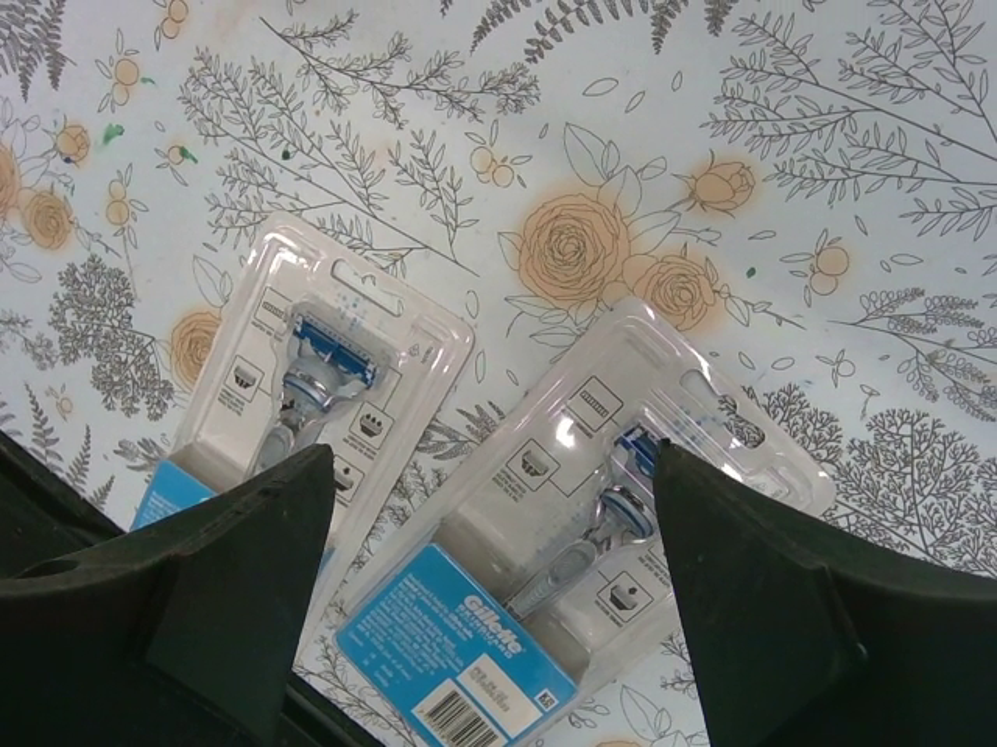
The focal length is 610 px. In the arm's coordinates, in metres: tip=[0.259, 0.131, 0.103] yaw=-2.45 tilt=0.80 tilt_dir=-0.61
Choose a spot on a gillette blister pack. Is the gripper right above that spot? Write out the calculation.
Gillette blister pack: at (521, 590)
Going straight down, the gripper lands at: (556, 405)
Offset right in the picture ≈ -0.011 m
Offset up in the picture ≈ -0.070 m
Picture right, in the arm's axes = (cos(yaw), sin(yaw)) = (cos(-2.45), sin(-2.45)) = (-0.770, -0.638)
Picture up, in the arm's axes = (-sin(yaw), cos(yaw)) = (0.638, -0.770)
Move = offset right × picture right + offset up × picture up = -0.011 × (-0.770, -0.638) + (-0.070) × (0.638, -0.770) = (-0.036, 0.061) m
New position = tip + move = (0.259, 0.131) + (-0.036, 0.061) = (0.223, 0.192) m
Distance to move = √((-0.036)² + 0.061²) = 0.071 m
Lined up (within 0.02 m)? 0.071 ≥ 0.02, so no
